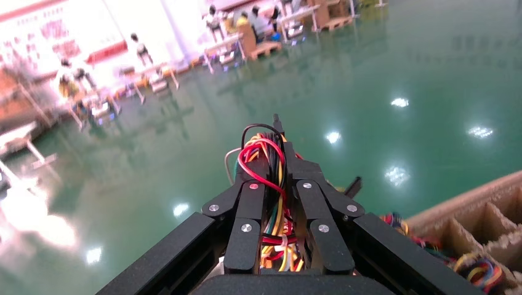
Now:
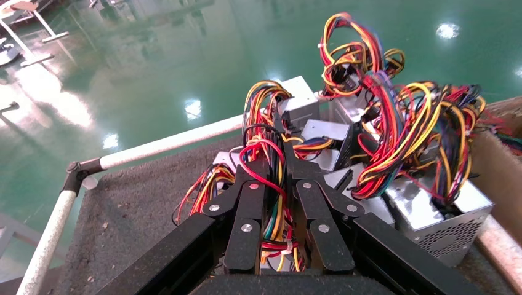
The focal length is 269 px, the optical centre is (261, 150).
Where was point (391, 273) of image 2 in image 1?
on the gripper
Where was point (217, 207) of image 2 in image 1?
on the gripper
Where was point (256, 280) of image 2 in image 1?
on the gripper
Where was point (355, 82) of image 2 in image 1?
hidden
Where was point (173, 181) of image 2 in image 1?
out of view
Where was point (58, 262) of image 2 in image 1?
out of view
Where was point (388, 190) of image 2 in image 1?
out of view
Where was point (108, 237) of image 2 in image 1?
out of view
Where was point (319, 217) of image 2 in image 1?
on the gripper
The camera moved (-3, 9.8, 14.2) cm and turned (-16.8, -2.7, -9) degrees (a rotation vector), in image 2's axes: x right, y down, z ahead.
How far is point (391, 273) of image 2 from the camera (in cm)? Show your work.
Same point in image 1: it moves with the camera, so can't triangulate
Estimated depth ≈ 8.8 cm
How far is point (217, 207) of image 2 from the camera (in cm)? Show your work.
Same point in image 1: it moves with the camera, so can't triangulate
Estimated depth ≈ 11.0 cm
